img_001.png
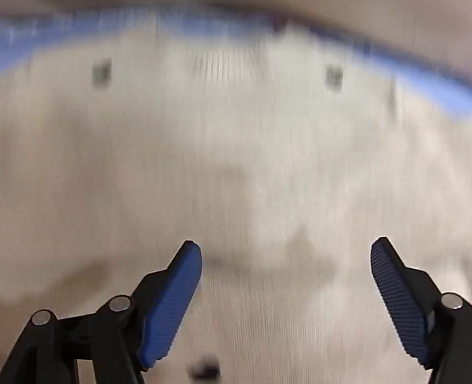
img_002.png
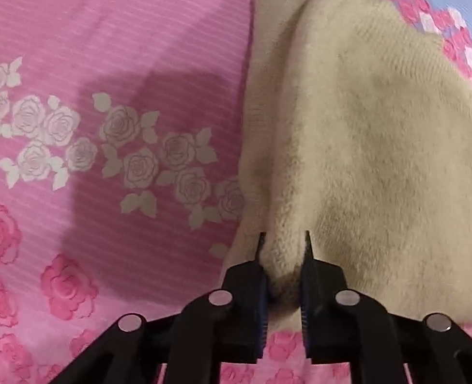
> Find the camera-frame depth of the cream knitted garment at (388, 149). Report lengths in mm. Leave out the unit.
166
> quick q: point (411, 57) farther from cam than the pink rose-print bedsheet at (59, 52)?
yes
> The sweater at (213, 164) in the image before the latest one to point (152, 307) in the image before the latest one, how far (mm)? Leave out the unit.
140
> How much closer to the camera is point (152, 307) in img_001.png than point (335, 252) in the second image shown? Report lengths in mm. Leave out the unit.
66
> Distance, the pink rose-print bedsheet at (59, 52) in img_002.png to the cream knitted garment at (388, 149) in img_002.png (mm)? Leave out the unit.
223
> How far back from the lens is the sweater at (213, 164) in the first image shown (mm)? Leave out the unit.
209
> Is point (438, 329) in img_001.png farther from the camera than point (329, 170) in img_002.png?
no
